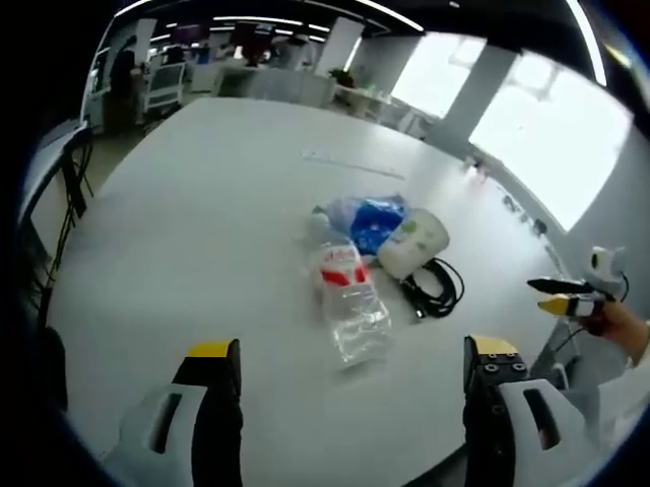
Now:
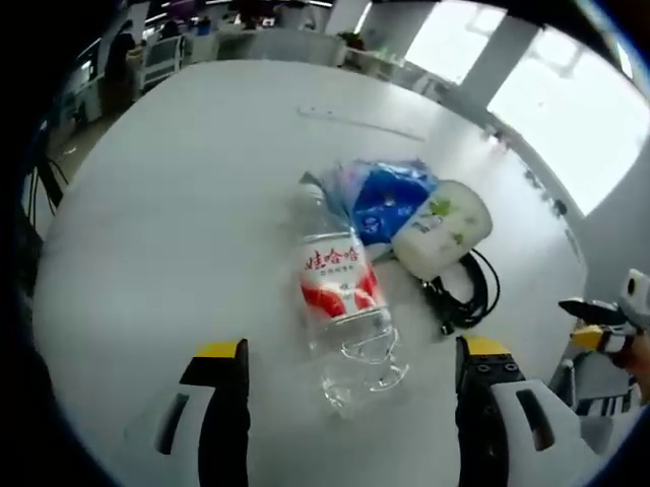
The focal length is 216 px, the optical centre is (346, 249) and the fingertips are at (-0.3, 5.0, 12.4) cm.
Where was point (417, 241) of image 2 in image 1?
[394, 250]
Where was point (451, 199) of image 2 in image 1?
[415, 220]
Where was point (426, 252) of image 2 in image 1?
[400, 257]
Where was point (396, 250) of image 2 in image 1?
[380, 259]
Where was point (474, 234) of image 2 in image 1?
[434, 244]
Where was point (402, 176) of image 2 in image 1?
[384, 208]
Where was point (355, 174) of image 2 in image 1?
[350, 206]
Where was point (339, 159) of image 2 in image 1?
[338, 195]
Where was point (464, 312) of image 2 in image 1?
[437, 305]
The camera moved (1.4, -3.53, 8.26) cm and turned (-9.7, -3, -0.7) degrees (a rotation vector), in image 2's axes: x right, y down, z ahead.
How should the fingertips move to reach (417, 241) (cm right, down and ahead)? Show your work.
In image 1: (394, 250)
Lens distortion: small
With the camera's turn undone = (394, 250) rotated by (9.7, 3, 0.7) degrees = (407, 214)
Disparity in y = 214 − 241 = -27 px
Pixels from centre = 214 − 249 = -35 px
Depth = (focal length × move down − pixels from centre × move ahead) / disparity = (216 × (-3.53) − (-35) × 8.26) / (-27) = (-762.48 − (-289.1)) / (-27) = -473.38 / (-27) = 17.5 cm
Right of the camera ≈ 6.1 cm
Down from the camera ≈ -0.6 cm
Offset = (right, down, depth) − fingertips = (6.1, -0.6, 17.5) − (-0.3, 5.0, 12.4) = (6.4, -5.6, 5.1) cm
Would closing now pinch that exact spot? no
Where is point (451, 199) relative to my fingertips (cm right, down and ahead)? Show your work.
In image 1: (415, 220)
Lens distortion: too large to triangulate
Depth by eye ≈ 17.0 cm
Right of the camera ≈ 9.2 cm
Down from the camera ≈ -4.4 cm
Offset = (right, down, depth) − fingertips = (9.2, -4.4, 17.0) − (-0.3, 5.0, 12.4) = (9.5, -9.4, 4.6) cm
Would closing now pinch that exact spot? no
